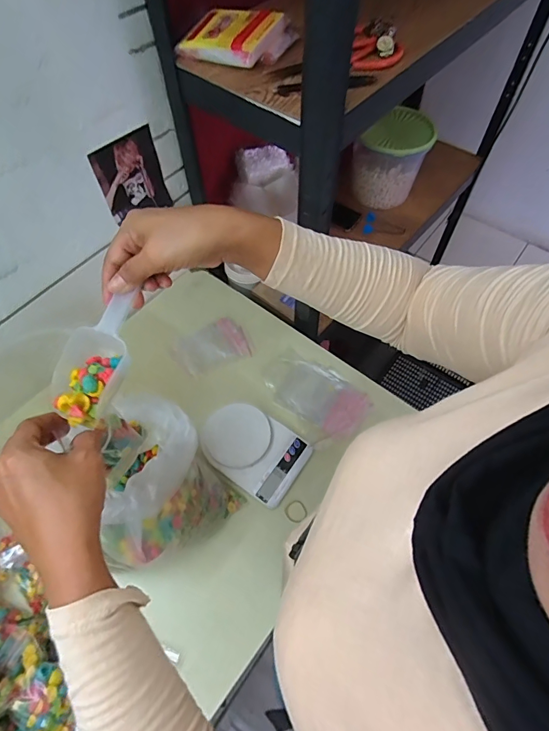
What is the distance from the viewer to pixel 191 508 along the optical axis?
0.580 m

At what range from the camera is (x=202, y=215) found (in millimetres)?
325

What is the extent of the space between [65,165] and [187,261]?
1.315 ft

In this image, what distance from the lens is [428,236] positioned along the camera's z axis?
1350 mm

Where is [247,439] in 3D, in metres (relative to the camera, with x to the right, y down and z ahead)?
(-0.047, 0.130, 0.729)

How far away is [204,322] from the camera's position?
869mm

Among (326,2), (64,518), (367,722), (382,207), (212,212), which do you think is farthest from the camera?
(382,207)

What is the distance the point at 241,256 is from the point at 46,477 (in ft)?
0.755

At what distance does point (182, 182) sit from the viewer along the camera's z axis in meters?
0.779

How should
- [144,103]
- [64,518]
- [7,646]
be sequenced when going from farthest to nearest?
[144,103]
[7,646]
[64,518]

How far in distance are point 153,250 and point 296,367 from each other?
0.507 meters

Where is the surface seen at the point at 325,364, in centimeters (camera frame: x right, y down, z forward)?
(10.1, -0.2, 81.5)

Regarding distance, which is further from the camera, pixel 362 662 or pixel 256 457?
pixel 256 457

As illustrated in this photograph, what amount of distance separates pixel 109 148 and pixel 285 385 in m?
0.492

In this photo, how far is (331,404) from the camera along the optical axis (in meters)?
0.759

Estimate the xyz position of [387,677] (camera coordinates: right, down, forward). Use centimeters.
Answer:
(5.6, 15.5, 20.8)

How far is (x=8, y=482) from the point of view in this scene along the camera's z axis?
0.299 m

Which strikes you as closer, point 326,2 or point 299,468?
point 326,2

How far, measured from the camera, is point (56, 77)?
51.1 centimetres

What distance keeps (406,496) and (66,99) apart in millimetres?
626

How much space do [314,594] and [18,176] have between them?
2.027ft

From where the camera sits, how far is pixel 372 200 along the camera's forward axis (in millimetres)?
1127

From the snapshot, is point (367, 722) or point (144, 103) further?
point (144, 103)
